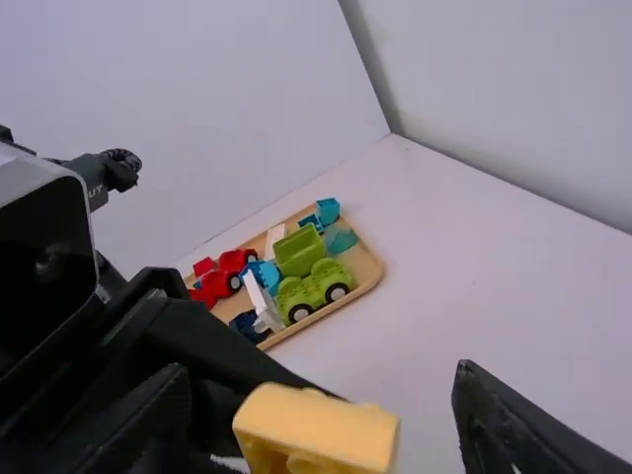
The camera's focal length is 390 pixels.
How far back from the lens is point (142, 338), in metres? 0.121 metres
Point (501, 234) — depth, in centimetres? 42.9 centimetres
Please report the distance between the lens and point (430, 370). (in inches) 13.2 inches
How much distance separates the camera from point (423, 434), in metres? 0.295 metres
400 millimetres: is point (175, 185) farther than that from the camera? yep
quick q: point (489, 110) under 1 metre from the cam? yep
